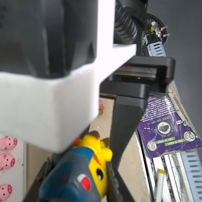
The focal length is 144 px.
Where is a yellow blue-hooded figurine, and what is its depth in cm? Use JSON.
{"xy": [73, 189], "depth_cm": 7.4}
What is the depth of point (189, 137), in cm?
35.6
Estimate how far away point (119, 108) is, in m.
0.100
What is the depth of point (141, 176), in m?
0.402
